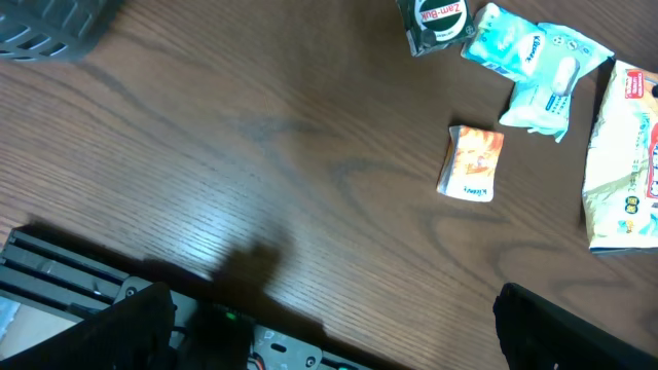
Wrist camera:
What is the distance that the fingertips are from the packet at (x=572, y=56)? 0.398 m
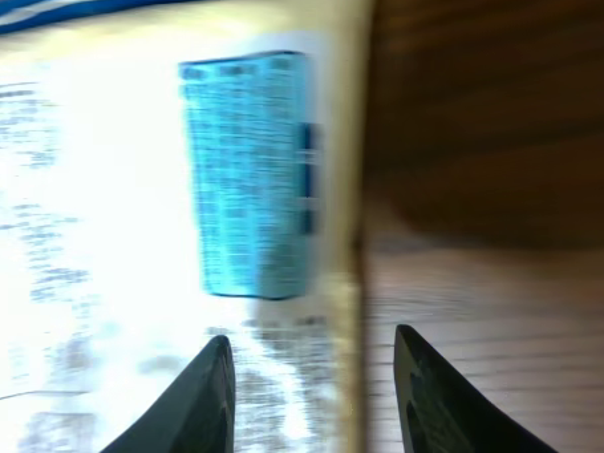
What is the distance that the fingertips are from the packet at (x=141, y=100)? 0.091 m
